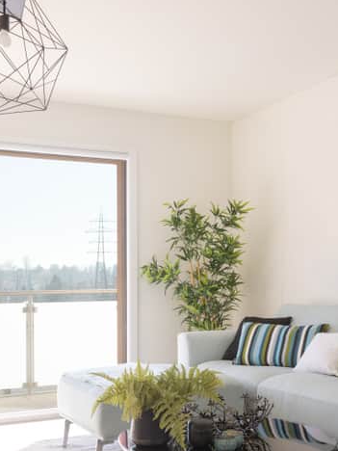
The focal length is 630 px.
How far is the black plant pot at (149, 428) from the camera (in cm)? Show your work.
Edges: (130, 436), (168, 437)
Actual size ≈ 16.3 cm
Size in pixels = sqrt((168 - 130)^2 + (437 - 436)^2) = 38 px
Depth = focal length * actual size / size in pixels = 630 * 16.3 / 38 = 270.2 cm
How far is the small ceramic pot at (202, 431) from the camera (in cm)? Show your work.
Edges: (200, 418), (200, 447)
Actual size ≈ 12.2 cm
Size in pixels = 447 - 418 = 29 px
Depth = focal length * actual size / size in pixels = 630 * 12.2 / 29 = 265.0 cm
